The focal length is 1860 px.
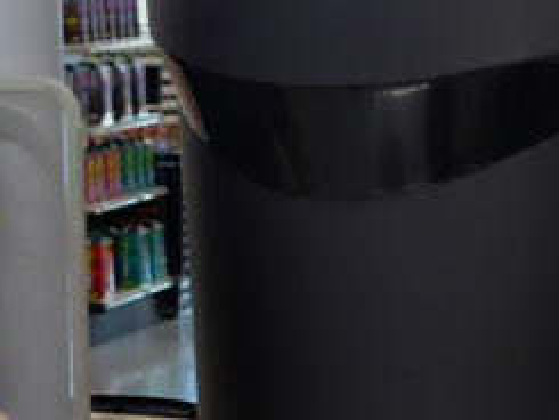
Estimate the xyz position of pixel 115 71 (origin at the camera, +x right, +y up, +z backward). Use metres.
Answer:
(-0.69, 0.58, -7.81)

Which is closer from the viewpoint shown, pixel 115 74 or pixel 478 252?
pixel 478 252

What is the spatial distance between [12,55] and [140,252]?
15.7ft

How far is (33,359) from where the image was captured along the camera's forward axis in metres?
3.57

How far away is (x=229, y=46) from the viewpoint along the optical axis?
5.56 ft

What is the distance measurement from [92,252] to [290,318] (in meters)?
6.19

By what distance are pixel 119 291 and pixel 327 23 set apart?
21.9 feet

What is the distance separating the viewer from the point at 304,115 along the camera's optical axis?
65.4 inches

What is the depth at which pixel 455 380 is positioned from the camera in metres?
1.66

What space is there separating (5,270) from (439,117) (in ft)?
6.70

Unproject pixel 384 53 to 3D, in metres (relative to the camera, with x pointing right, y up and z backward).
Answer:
(0.09, 0.13, -1.60)

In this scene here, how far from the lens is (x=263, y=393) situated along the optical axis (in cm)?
175

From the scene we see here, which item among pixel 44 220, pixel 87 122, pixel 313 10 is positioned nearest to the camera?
pixel 313 10

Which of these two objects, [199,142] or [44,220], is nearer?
[199,142]

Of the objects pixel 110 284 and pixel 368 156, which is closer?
pixel 368 156

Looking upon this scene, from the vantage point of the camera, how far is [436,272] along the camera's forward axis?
1638 mm

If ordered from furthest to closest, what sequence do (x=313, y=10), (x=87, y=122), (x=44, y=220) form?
(x=87, y=122), (x=44, y=220), (x=313, y=10)

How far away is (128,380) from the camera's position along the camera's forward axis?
23.9ft

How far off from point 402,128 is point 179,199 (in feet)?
22.9

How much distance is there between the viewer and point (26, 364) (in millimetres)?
3572

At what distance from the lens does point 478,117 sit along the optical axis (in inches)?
63.7

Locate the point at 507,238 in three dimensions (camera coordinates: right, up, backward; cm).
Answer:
(20, -2, -163)

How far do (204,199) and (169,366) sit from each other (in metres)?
5.77
